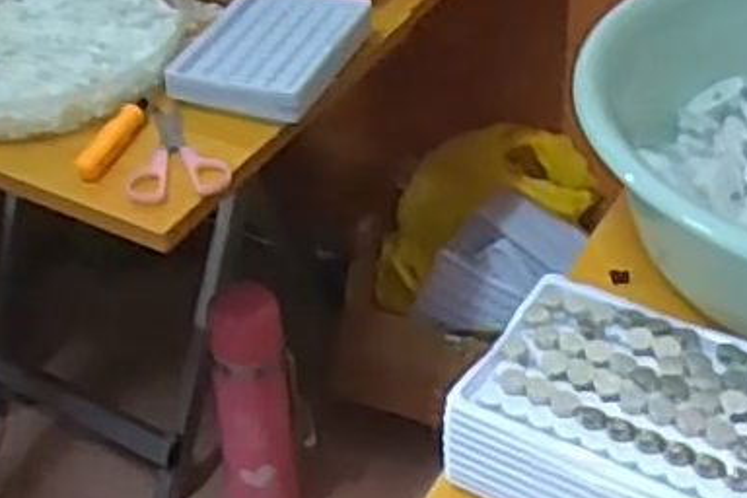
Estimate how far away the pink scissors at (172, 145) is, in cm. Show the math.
Edge pixels: (127, 178), (231, 178)
True span across the line of sight ~ 6.6 cm
Span in pixels = 231 - 127 = 104 px
Focal length ~ 1130 px
Distance from the camera = focal length * true span / span in pixels = 1130 * 6.6 / 104 = 71.7 cm
